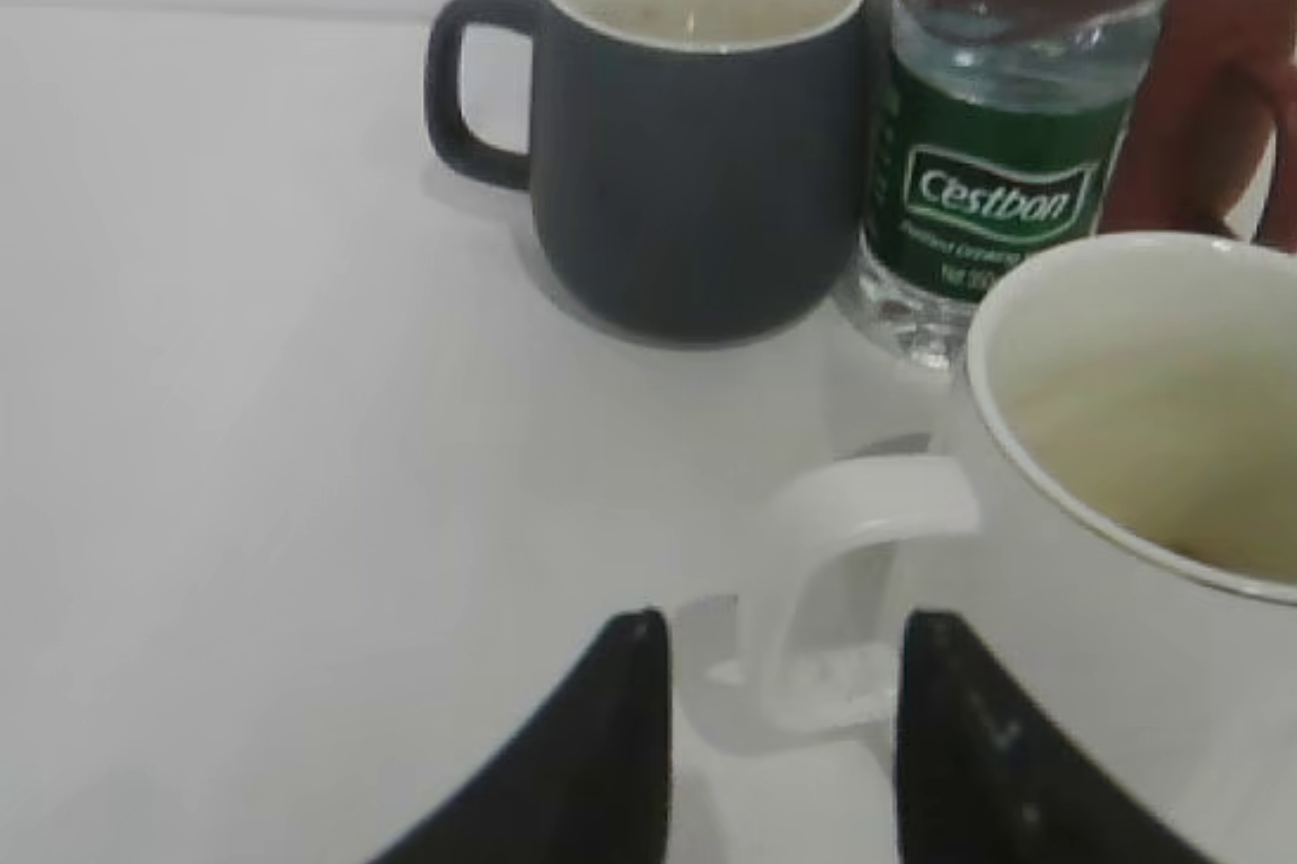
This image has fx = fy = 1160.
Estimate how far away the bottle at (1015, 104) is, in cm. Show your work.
True span ≈ 5.4 cm
Edges: (885, 81), (1123, 124)
Apparent span = √((1123 − 885)² + (124 − 81)²) = 242 px
Distance = focal length × true span / apparent span = 1160 × 5.4 / 242 = 25.9 cm
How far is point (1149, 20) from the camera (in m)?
0.250
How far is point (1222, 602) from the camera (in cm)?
14.7
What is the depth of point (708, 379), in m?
0.297
